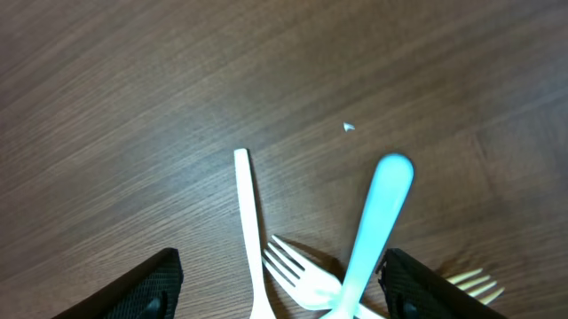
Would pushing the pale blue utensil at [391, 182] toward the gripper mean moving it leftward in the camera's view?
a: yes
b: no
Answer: a: yes
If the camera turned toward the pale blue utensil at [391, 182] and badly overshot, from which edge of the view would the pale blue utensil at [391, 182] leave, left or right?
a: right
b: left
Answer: b: left
